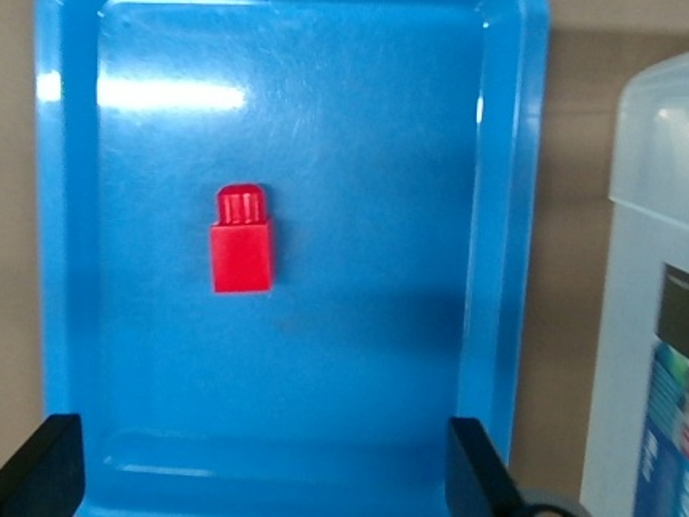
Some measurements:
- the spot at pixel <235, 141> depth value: 13.7 inches
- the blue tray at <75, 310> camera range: 13.6 inches
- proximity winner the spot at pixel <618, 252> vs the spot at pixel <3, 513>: the spot at pixel <3, 513>
